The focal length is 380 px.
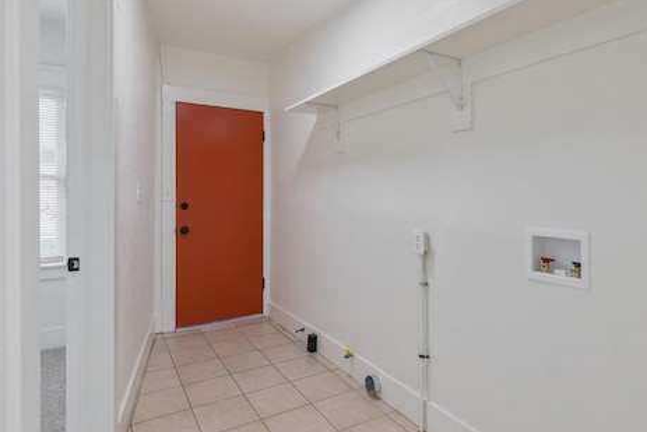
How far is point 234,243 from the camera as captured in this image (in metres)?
3.60

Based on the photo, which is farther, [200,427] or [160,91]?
[160,91]

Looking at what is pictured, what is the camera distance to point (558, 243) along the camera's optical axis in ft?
4.76

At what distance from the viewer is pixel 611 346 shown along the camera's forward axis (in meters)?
1.27

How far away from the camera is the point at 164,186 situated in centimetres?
330

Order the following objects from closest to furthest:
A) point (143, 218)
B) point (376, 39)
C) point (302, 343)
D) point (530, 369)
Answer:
point (530, 369), point (376, 39), point (143, 218), point (302, 343)

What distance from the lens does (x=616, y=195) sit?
1237mm

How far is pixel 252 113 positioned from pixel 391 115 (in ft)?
6.20

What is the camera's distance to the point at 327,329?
2834mm

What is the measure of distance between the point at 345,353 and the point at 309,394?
1.21ft

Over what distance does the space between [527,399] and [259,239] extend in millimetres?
2688

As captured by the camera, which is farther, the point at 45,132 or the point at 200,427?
the point at 45,132

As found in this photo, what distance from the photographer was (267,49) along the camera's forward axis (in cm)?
334

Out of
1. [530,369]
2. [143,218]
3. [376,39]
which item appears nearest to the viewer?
[530,369]

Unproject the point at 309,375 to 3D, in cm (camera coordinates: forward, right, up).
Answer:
(257, -9, -107)

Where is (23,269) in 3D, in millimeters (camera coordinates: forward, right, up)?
(726, -569, -100)

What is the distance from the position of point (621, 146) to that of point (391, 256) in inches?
48.4

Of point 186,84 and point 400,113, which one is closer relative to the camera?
point 400,113

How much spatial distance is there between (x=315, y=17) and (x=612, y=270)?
94.6 inches

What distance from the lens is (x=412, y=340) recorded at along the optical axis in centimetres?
206

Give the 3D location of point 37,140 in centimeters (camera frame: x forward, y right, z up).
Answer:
(79, -60, 16)

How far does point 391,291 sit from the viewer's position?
2.21 m

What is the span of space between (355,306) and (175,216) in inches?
72.2
